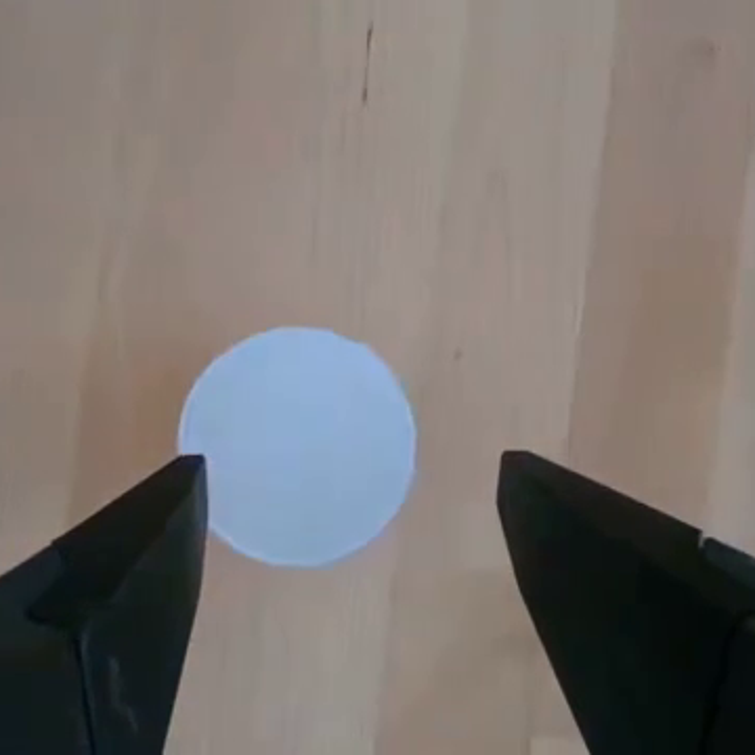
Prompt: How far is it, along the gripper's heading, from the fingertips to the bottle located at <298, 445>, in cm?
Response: 1.7 centimeters forward.

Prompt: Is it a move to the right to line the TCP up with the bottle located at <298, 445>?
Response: No

